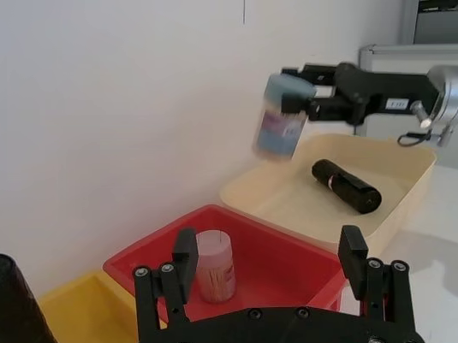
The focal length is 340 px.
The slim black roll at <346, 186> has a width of 4.9 cm.
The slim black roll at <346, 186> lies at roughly 61.2 cm from the camera.
